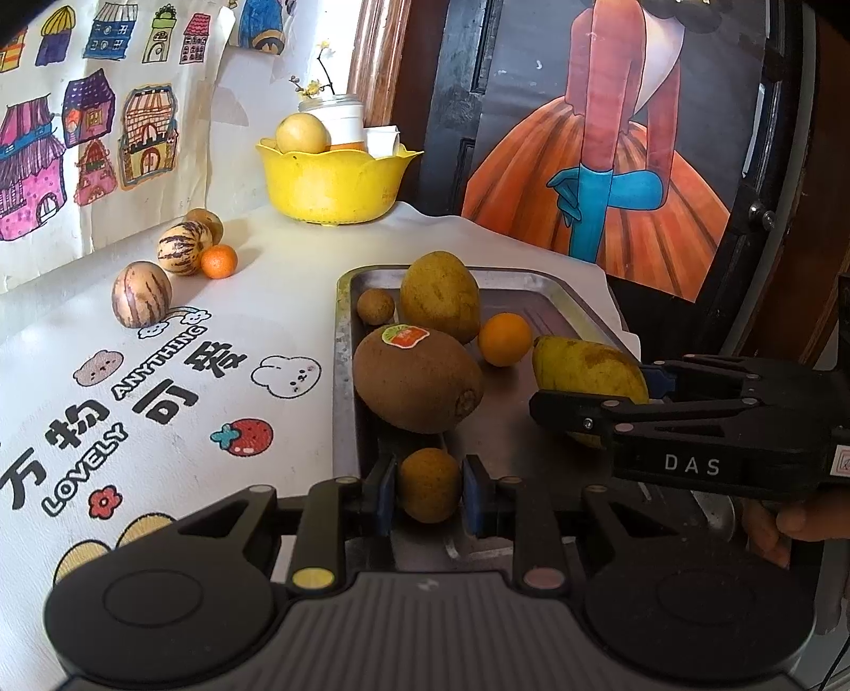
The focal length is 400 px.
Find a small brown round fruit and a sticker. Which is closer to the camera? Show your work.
Small brown round fruit: pixel (429, 485), depth ≈ 13.4 cm
Sticker: pixel (406, 337), depth ≈ 17.8 cm
Comparison: 13.4 < 17.8
Closer: small brown round fruit
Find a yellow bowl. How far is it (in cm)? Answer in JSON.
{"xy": [332, 178], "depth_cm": 39.0}
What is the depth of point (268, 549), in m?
0.079
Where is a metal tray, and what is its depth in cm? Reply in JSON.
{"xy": [575, 302], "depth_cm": 31.6}
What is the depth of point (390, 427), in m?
0.194
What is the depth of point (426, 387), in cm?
17.0
